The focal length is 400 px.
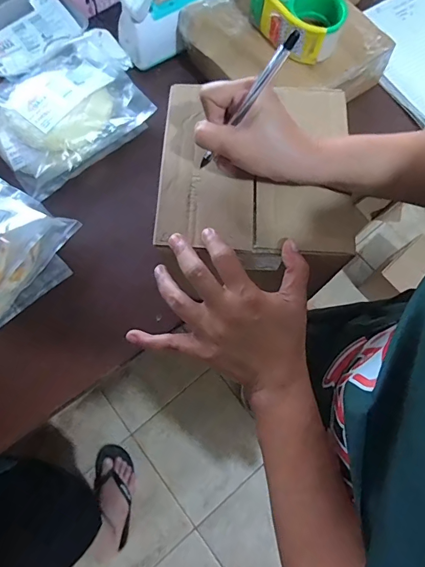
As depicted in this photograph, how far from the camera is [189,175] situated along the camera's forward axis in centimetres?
36.5

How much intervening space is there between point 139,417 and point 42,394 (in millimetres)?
724

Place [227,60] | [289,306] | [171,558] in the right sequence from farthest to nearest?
[171,558] → [227,60] → [289,306]

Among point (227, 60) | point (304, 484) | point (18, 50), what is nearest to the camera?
point (304, 484)

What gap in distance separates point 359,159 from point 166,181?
170 millimetres

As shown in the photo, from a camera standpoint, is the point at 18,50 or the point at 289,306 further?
the point at 18,50

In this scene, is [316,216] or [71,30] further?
[71,30]

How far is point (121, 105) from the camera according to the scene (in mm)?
602

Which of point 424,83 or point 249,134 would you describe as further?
point 424,83

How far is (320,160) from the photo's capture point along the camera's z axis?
1.035ft

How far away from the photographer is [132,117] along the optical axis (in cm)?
59.1

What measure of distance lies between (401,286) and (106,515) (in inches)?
38.21

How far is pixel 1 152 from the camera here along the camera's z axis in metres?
0.604

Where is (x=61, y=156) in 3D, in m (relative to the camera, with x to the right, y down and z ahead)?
(-0.220, -0.187, 0.583)

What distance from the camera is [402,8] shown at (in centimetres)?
65.7

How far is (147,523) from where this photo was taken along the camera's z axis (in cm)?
113.4

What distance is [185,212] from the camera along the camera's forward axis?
0.358 m

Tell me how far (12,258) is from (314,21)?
1.754 feet

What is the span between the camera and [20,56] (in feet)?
2.080

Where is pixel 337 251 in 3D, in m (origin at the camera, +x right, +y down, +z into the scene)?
(0.109, -0.029, 0.344)

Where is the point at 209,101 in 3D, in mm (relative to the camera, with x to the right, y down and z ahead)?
(-2, -144, 307)

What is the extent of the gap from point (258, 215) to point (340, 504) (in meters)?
0.228

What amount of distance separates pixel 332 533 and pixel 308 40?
0.554 meters
